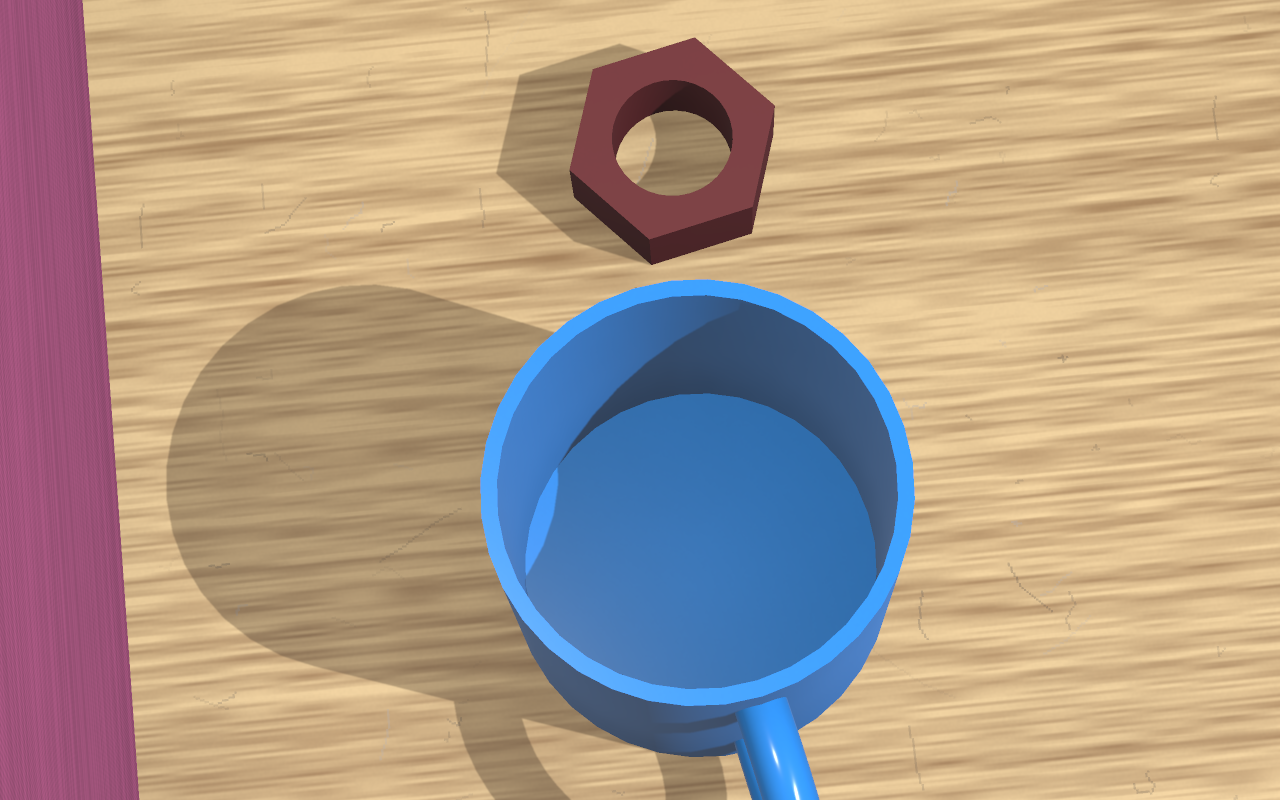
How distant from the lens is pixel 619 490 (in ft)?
2.09

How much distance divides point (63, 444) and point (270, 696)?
7.6cm

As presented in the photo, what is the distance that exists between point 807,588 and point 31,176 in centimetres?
17.6

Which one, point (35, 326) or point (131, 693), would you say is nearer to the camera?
point (35, 326)

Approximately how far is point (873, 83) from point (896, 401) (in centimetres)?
7.0

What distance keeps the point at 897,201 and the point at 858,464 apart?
6.6cm

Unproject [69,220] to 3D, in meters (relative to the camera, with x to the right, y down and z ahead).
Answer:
(-0.115, -0.036, 0.623)

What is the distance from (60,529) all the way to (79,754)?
0.04m

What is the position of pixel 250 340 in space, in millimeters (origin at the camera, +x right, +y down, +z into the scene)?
(-82, -13, 650)

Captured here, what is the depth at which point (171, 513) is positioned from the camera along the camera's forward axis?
64.3 centimetres

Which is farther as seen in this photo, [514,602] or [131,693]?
[131,693]

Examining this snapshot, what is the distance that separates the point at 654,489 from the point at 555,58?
0.319 ft

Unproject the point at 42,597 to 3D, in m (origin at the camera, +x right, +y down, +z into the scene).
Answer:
(-0.107, 0.035, 0.555)

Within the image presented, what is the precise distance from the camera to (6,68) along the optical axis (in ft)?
1.89

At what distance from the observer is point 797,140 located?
2.155 feet

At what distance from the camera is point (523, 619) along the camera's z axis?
1.805 feet

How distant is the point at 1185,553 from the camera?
635 mm

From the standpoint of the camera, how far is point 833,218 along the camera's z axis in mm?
653

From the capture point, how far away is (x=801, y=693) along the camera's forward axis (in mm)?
568

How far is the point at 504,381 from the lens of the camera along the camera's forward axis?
0.65 m

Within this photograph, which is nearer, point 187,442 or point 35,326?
point 35,326
